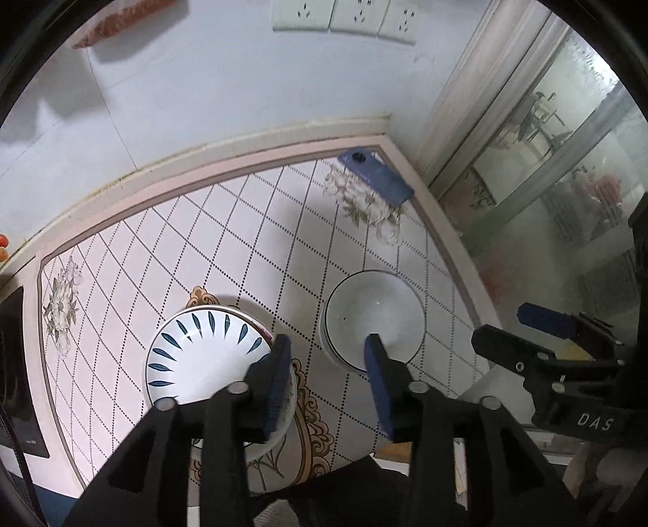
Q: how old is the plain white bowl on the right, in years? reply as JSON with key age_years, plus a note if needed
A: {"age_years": null, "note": "can't tell the bowl's age from a photo"}
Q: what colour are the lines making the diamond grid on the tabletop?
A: dark grey or black
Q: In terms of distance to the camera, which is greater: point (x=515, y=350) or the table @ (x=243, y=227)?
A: table @ (x=243, y=227)
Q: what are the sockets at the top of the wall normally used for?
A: They're for plugging in electrical devices to get mains power.
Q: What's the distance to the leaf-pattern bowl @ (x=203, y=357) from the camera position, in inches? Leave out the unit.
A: 10.9
